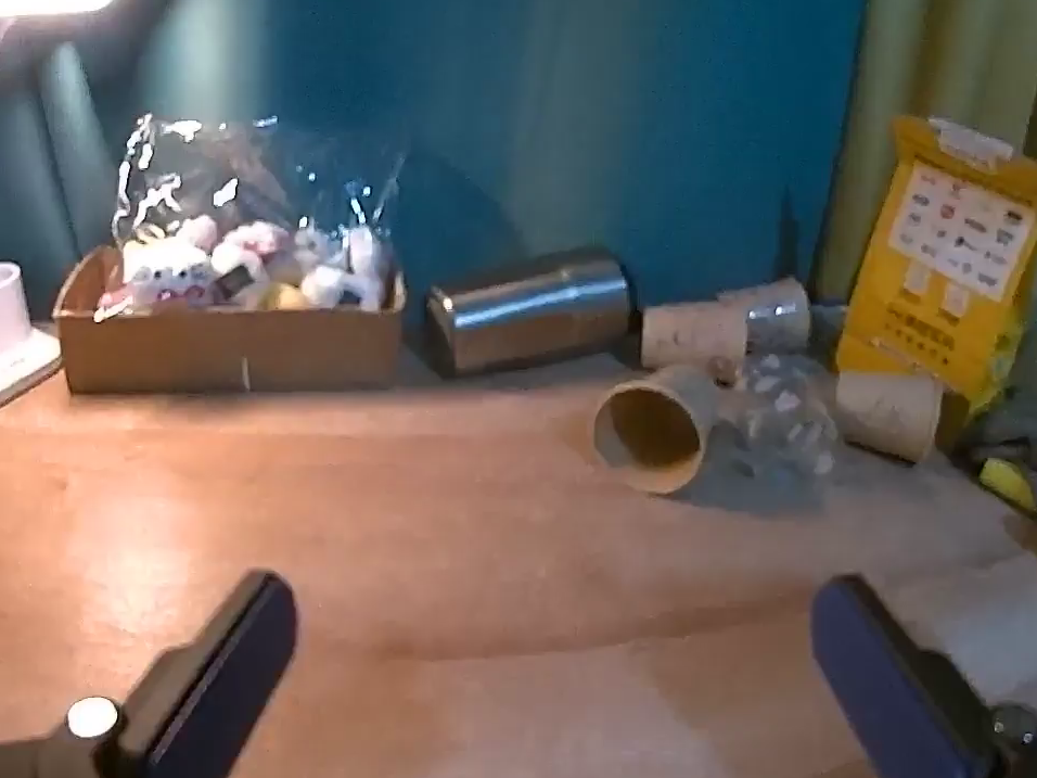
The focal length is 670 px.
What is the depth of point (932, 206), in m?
0.482
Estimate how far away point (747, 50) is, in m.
0.507
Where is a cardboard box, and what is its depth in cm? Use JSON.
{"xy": [217, 347], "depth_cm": 41.3}
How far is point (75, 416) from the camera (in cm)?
37.7
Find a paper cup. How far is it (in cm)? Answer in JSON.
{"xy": [651, 425], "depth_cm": 44.1}
